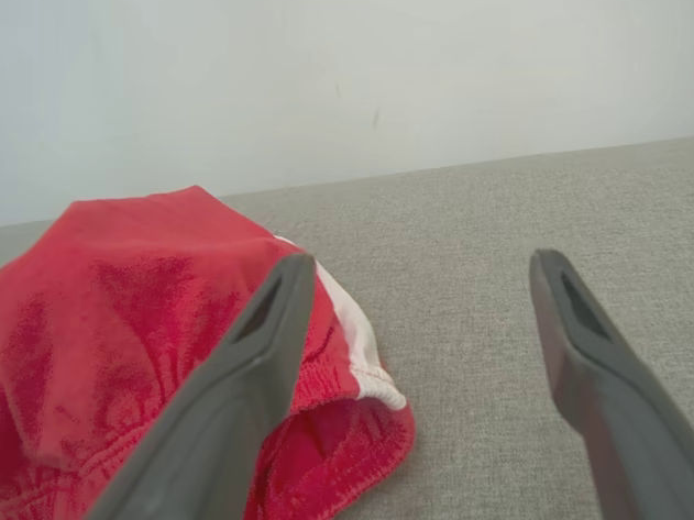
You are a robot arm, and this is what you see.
How much is the distance from the garment at [99, 333] to the spot at pixel [99, 317]? [cm] Reply in plain English.

Approximately 0.5 cm.

The spot at pixel [288, 371] is it farther from camera than the garment at [99, 333]? Answer yes or no.

No

Between the spot at pixel [637, 231] and the spot at pixel [288, 371], how far is it? [cm] Reply in plain English.

It's about 24.2 cm.

What's the z-distance of the spot at pixel [99, 317] from the camera? [cm] Reply in plain English.

18.1 cm.

From where the camera is, is the spot at pixel [122, 104] the more distant one compared to the spot at pixel [637, 231]? Answer yes or no.

Yes

